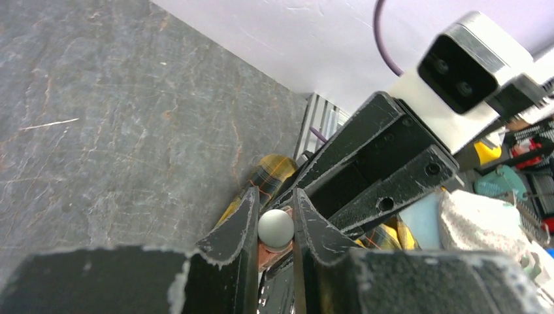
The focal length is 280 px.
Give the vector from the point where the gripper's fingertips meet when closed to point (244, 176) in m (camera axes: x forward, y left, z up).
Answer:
(0.393, 0.069, -0.018)

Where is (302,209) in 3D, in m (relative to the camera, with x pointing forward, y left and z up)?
(0.108, -0.008, -0.020)

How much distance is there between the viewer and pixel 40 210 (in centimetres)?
36.0

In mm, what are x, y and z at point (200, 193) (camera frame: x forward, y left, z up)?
(481, 138, -61)

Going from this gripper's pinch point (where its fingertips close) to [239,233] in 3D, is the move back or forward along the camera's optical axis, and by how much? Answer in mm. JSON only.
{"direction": "back", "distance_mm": 63}

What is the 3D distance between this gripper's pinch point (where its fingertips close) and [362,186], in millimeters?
78

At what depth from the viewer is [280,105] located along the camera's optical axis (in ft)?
2.255

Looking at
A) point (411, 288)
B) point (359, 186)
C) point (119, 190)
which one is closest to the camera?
point (411, 288)

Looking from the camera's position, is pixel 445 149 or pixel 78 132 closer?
pixel 445 149

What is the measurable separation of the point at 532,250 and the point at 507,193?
214.0 cm

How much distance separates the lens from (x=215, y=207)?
48.3 centimetres

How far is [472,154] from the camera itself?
2593mm

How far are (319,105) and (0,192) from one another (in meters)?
0.643

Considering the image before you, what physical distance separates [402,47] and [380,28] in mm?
69

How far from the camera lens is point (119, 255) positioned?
0.034 meters

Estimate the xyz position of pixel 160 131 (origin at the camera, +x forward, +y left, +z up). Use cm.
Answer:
(49.6, 21.3, 4.7)

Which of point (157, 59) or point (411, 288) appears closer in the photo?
point (411, 288)

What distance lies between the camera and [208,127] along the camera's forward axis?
552 millimetres

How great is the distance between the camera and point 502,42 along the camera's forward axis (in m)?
0.141

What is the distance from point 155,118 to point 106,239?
0.714ft

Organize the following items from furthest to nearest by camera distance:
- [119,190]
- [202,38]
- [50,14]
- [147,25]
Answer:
[202,38] > [147,25] > [50,14] > [119,190]

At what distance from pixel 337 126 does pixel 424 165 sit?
0.611m

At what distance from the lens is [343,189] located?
20.6 cm

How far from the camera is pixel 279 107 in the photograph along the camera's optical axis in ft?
2.238

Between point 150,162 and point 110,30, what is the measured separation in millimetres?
287

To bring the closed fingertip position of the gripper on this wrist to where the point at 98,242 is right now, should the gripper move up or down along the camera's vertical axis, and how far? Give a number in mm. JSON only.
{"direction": "down", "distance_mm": 95}

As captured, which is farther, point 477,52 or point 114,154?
point 114,154
